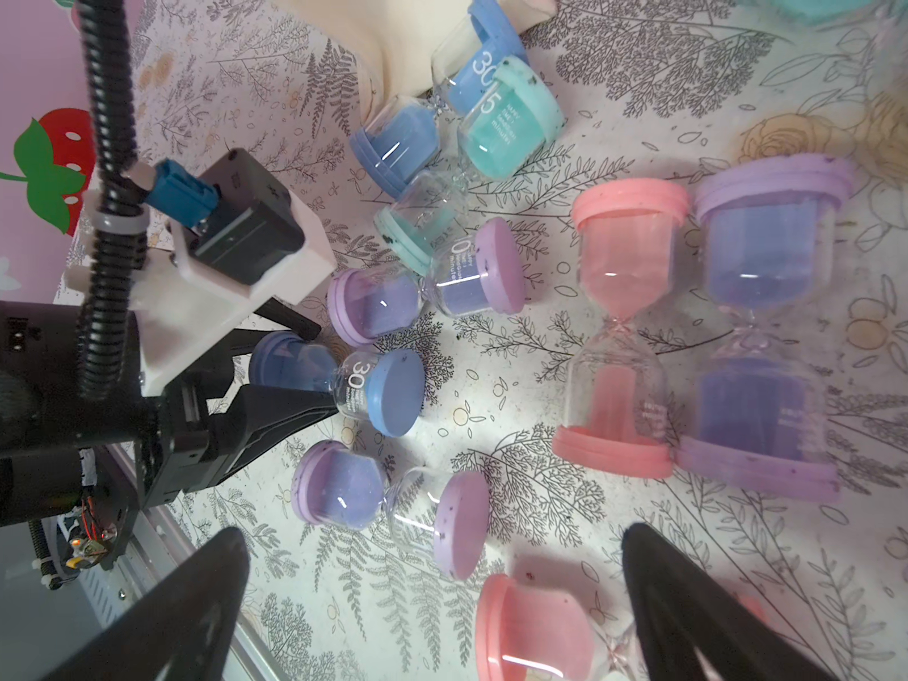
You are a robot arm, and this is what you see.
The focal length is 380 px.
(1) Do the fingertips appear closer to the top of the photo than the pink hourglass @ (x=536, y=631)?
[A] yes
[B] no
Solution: A
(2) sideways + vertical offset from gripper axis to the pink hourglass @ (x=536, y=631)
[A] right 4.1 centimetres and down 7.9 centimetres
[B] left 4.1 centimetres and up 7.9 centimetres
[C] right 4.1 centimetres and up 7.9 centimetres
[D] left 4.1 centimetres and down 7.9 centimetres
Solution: A
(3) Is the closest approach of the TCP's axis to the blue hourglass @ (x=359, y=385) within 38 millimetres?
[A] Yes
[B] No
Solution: B
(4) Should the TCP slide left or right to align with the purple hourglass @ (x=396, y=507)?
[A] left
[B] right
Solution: A
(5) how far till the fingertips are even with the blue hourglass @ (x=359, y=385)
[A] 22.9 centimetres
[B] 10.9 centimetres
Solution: B
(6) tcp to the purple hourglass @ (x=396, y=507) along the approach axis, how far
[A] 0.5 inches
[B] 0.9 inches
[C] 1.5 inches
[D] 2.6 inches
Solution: D
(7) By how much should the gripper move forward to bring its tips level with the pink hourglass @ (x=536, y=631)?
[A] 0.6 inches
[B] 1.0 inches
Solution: B
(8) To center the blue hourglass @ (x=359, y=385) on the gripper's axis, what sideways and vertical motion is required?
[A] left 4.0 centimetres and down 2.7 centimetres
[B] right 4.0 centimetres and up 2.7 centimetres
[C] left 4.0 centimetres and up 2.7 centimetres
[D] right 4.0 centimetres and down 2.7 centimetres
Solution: A
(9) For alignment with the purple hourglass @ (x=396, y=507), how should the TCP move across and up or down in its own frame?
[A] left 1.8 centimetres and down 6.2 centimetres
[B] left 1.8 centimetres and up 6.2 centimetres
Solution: A
